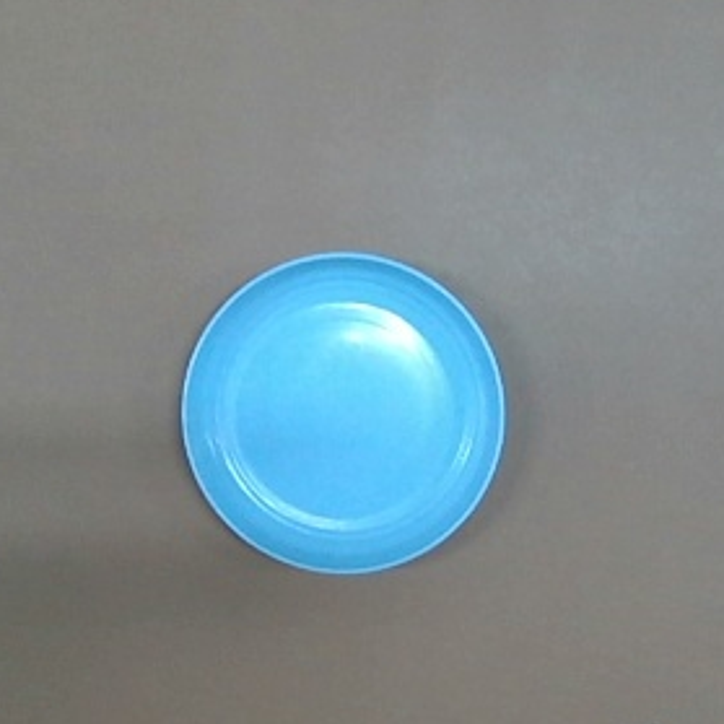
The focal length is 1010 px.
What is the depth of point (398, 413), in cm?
63.2
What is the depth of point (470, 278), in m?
0.631
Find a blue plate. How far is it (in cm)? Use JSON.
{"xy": [343, 382], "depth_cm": 63.2}
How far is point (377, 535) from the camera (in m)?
0.630
